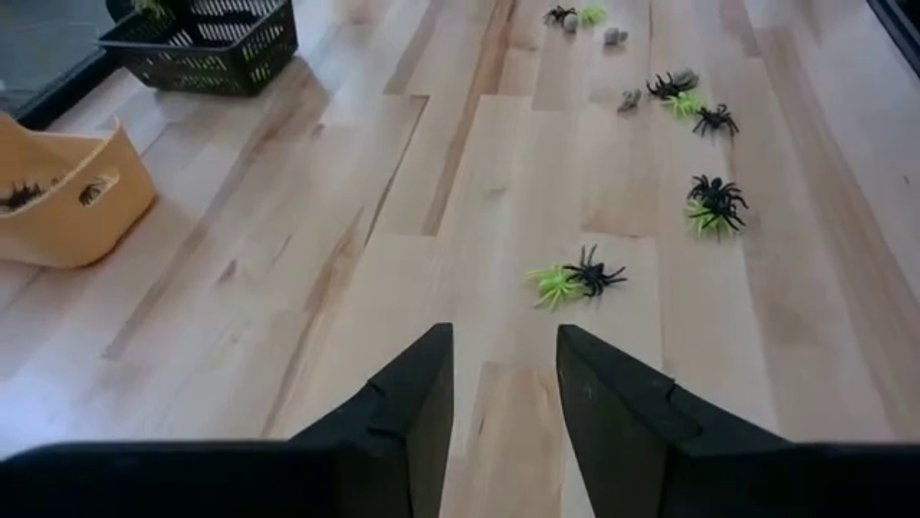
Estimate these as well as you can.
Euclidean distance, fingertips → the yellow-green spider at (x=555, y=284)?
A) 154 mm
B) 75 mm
A)
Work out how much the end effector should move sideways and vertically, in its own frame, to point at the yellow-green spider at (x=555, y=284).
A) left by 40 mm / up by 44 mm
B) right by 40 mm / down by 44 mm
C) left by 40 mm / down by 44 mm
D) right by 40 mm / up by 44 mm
B)
